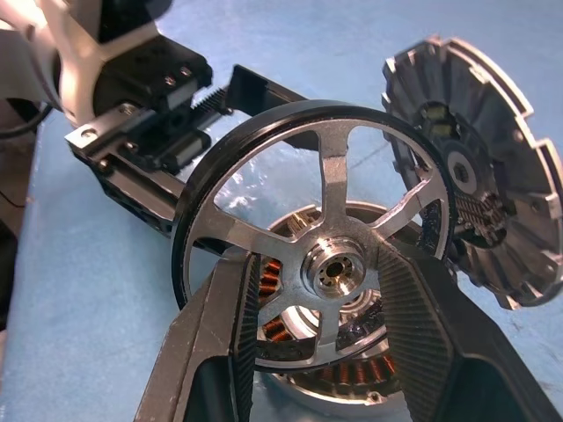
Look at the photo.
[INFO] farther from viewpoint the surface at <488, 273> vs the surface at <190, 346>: surface at <488, 273>
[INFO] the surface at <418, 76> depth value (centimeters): 10.4
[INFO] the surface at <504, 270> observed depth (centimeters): 10.3
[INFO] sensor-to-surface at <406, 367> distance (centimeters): 7.5
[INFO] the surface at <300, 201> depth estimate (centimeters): 22.1
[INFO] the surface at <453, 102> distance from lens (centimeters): 9.5
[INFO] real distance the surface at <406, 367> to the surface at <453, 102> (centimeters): 7.0
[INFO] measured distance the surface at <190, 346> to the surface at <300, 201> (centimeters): 16.6
